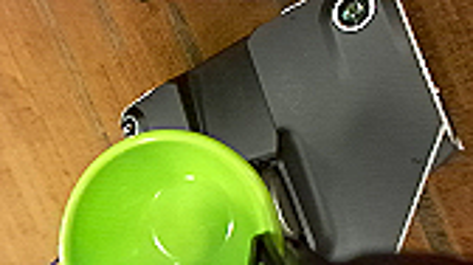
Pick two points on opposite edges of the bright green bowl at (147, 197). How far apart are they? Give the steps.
Real size ≈ 11.2 cm
Edges: (68, 197), (271, 197)
Apparent size = 271 - 68 = 203 px
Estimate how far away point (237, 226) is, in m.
0.150
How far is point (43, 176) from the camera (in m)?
1.494
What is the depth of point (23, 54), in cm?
129.6
